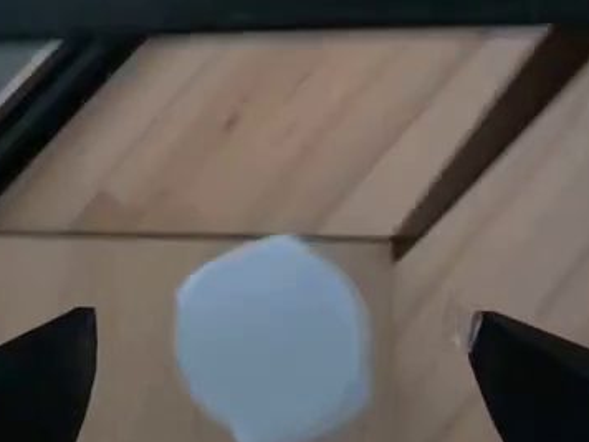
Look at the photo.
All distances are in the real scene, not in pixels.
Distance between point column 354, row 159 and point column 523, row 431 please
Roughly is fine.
About 17 cm apart.
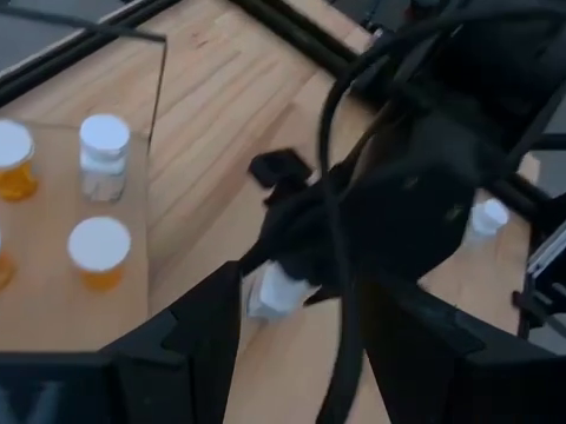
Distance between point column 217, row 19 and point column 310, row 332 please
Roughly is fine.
About 52 cm apart.
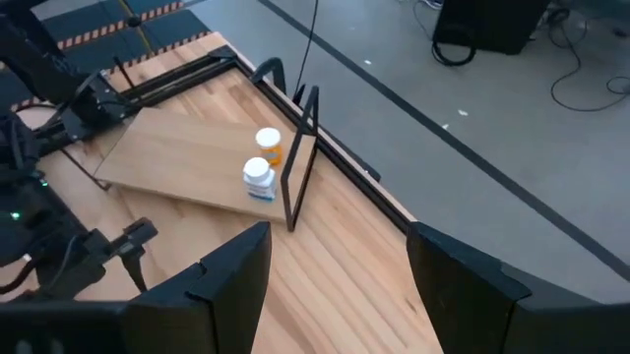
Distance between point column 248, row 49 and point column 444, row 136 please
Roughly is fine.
About 149 cm apart.
